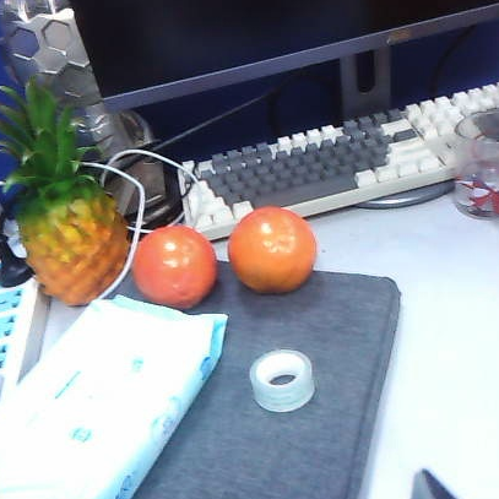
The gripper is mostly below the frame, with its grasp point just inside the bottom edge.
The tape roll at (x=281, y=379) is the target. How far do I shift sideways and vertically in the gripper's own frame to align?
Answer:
Right: 2.9 centimetres and down: 20.6 centimetres
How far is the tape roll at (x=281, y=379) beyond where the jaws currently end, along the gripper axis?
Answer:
25.6 centimetres
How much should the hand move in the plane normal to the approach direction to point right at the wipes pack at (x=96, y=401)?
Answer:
Left: 10.1 centimetres and down: 19.7 centimetres
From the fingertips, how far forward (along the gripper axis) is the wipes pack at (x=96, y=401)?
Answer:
22.3 centimetres
